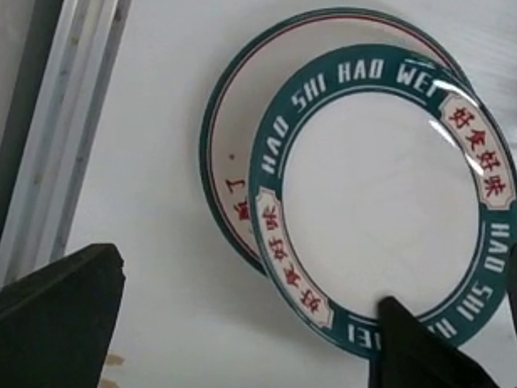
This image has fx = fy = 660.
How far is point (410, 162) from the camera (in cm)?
43.4
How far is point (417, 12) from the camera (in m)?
0.474
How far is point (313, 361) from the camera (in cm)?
47.7
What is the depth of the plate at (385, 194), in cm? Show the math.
Real size ≈ 16.0 cm
Opposite edges: (363, 46), (398, 297)
Size in pixels = sqrt((398 - 363)^2 + (297 - 46)^2) = 253 px
Distance = focal length * real size / size in pixels = 660 * 16.0 / 253 = 41.7 cm
